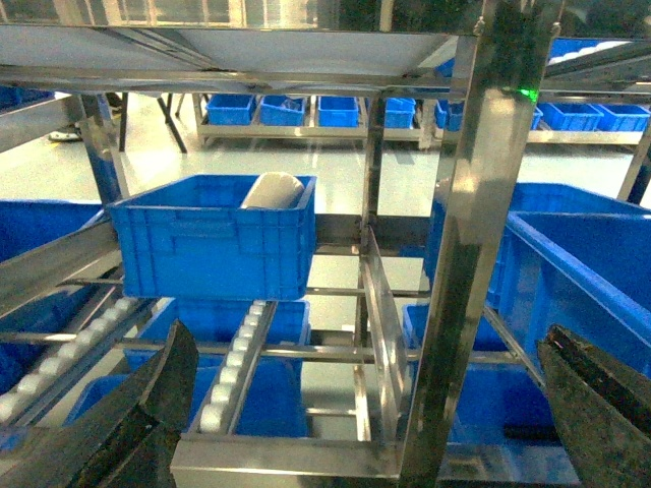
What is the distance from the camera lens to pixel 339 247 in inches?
42.11

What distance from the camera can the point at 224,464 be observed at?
0.400 meters

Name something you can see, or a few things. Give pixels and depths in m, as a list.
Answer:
- white dish [273,189]: 0.938 m
- smaller blue crate [215,239]: 0.659 m

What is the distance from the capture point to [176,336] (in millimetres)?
94

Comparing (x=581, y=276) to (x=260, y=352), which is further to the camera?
(x=260, y=352)

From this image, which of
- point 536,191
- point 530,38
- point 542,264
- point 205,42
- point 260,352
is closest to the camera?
point 530,38

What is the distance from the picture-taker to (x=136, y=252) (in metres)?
0.670

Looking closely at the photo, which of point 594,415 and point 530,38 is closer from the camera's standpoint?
point 594,415

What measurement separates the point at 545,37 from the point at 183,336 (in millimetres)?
216

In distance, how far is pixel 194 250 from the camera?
2.187 feet

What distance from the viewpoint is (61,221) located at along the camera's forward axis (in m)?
1.159

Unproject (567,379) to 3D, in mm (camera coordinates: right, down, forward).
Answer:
(50, 27, 87)

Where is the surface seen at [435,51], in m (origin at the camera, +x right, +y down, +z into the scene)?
(0.073, -0.145, 0.292)

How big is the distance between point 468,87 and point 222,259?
0.532 metres

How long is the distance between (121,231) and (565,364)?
27.49 inches

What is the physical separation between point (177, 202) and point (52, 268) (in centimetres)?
28.1

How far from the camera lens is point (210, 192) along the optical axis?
1041mm

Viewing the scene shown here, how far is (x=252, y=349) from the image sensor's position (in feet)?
1.941
